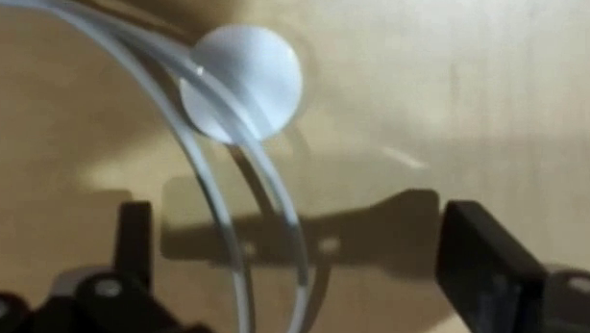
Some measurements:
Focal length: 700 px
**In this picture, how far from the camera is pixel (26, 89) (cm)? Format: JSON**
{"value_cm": 16.0}

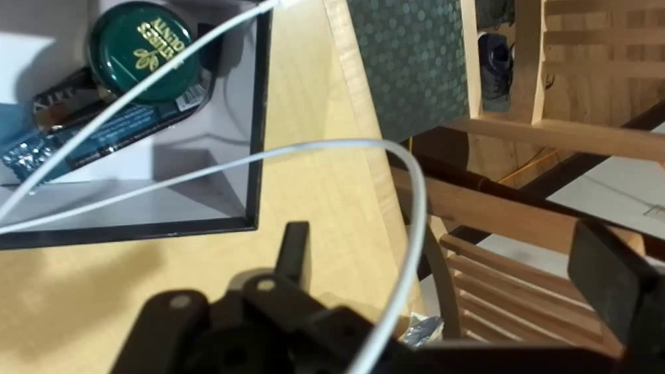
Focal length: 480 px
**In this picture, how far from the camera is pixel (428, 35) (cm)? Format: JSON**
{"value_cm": 75.8}

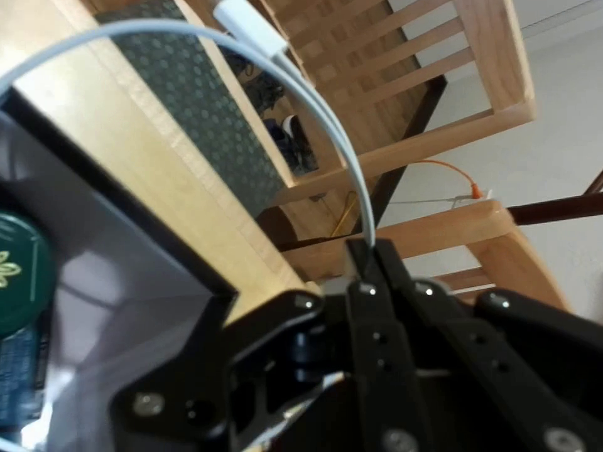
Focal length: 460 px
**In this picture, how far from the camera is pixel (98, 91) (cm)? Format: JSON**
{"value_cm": 28.9}

